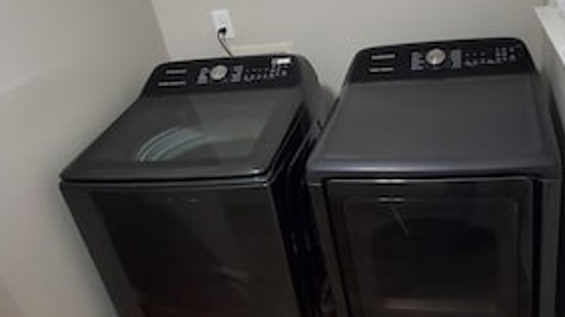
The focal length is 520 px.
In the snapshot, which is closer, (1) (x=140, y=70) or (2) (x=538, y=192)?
(2) (x=538, y=192)

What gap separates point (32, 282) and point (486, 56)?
5.02 feet

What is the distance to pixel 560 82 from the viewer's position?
4.61 ft

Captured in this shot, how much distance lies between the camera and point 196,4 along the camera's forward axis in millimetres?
2101

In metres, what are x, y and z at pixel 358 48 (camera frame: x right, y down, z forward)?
(0.30, -0.42, 1.97)

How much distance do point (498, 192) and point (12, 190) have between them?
4.23 feet

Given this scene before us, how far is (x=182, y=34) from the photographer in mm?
2187

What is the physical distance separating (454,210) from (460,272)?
209mm

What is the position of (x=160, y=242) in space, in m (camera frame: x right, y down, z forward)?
(-0.33, 0.24, 1.63)

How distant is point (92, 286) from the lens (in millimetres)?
1891

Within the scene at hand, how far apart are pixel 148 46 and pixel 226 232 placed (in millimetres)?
942

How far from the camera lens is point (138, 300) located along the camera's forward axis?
1.81 m

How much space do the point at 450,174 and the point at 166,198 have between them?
0.78 m

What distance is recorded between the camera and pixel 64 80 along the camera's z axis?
5.85 ft

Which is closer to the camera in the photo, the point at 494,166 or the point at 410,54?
the point at 494,166

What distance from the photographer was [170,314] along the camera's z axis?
1.80 metres

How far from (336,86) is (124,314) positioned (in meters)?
1.09

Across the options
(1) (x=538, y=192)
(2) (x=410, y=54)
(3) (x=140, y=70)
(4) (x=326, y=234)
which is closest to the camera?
(1) (x=538, y=192)

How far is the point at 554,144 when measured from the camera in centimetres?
118

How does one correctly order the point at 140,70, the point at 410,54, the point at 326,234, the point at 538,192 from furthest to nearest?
the point at 140,70
the point at 410,54
the point at 326,234
the point at 538,192

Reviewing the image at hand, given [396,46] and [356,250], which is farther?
[396,46]

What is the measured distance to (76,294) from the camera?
5.98ft

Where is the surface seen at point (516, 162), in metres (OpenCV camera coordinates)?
(0.55, 0.01, 1.16)
